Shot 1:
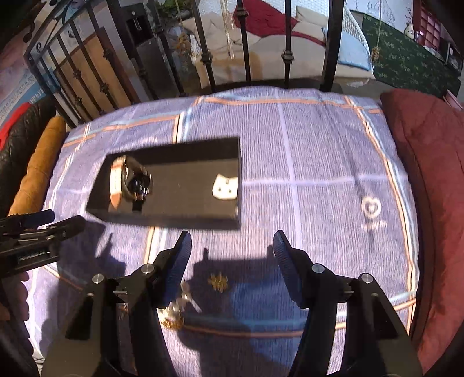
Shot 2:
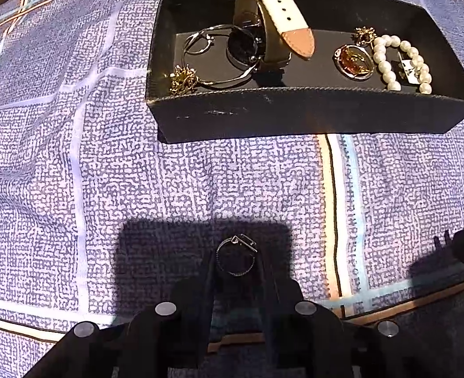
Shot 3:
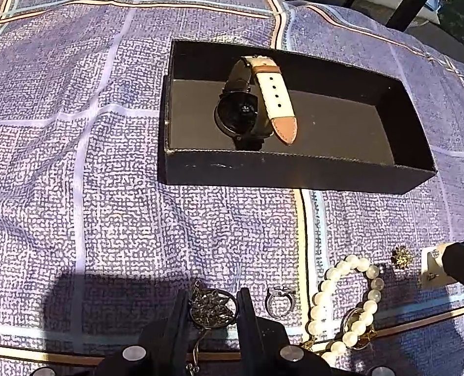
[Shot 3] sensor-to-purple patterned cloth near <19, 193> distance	16.0 centimeters
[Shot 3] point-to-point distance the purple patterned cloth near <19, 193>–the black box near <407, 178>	27.3 centimeters
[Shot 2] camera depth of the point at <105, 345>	6.6 centimeters
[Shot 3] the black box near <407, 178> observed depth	20.1 centimeters
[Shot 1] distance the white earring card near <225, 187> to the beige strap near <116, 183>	12.6 centimeters
